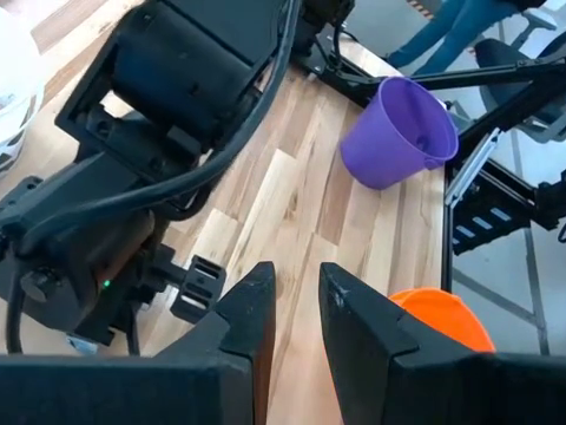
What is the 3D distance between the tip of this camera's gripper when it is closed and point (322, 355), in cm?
36.4

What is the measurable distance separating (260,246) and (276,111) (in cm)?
23.5

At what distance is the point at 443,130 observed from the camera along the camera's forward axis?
1.957ft

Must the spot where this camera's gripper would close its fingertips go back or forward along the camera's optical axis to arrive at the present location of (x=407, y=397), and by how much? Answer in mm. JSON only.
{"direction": "back", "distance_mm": 54}

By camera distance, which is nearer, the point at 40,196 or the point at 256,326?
the point at 256,326

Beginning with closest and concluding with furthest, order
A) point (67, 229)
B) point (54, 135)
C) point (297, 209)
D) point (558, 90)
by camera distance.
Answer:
point (67, 229), point (54, 135), point (297, 209), point (558, 90)

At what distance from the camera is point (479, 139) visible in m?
0.69

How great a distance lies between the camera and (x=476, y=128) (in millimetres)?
687

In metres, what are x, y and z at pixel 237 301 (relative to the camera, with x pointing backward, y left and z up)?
(-0.079, 0.009, -0.018)

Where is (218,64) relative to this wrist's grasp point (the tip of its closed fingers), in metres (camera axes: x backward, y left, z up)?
(-0.073, 0.036, 0.091)

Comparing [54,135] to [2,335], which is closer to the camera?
[2,335]

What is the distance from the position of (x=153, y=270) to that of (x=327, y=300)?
24.2 centimetres

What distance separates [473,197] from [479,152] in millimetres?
144

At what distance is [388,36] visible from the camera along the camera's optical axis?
282.4 cm

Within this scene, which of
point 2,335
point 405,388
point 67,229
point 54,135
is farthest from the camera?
point 54,135

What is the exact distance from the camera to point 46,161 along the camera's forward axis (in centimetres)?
39.0

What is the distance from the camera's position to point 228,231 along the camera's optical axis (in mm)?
458

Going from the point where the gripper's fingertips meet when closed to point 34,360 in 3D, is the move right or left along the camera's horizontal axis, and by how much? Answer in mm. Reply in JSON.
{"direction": "left", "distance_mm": 28}

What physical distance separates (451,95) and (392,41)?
1.900 feet

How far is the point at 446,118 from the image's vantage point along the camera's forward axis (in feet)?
1.97

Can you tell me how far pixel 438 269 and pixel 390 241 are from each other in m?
0.09

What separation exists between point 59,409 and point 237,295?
1.85 inches

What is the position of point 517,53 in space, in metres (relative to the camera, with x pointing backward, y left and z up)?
(-2.100, -1.256, 0.853)

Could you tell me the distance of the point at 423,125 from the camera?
62.1 centimetres

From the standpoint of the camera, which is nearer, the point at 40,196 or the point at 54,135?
the point at 40,196

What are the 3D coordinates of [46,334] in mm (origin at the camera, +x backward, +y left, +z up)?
(-323, 208, -107)

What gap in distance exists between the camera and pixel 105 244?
0.624 ft
